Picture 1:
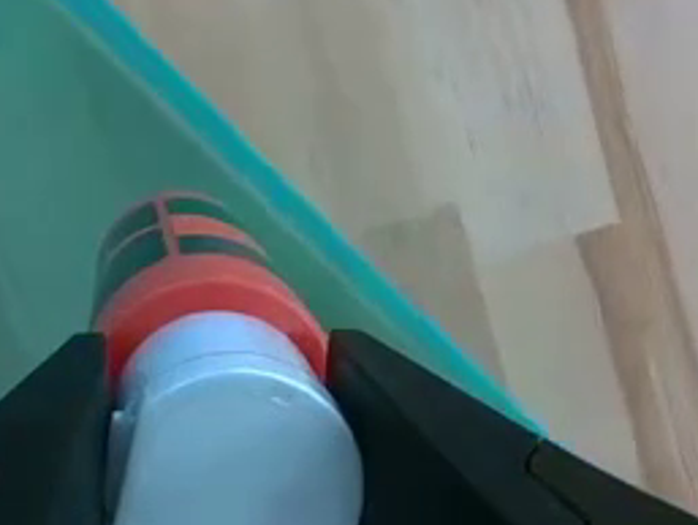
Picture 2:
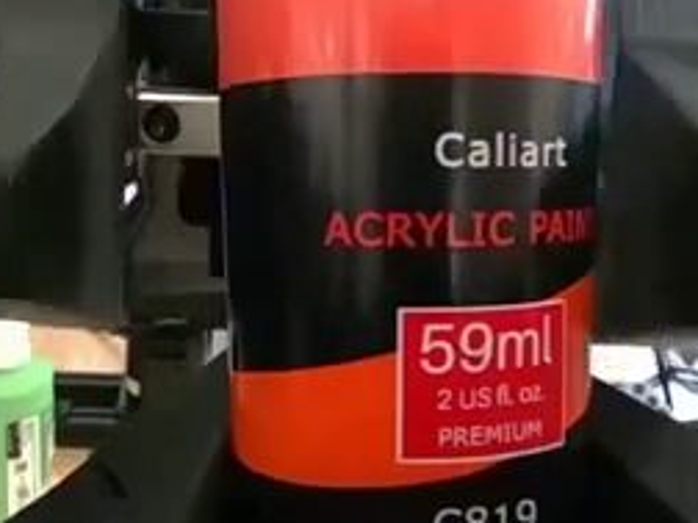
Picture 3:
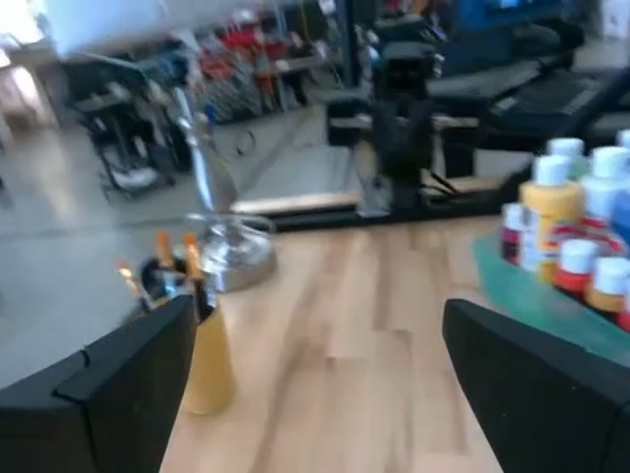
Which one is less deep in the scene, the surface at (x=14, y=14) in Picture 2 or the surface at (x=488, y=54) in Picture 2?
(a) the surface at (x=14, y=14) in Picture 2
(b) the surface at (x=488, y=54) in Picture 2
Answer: b
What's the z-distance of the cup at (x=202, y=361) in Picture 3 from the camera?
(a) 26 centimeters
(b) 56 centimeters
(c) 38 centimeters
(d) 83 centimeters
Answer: c
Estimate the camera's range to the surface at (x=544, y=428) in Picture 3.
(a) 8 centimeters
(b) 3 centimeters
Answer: a
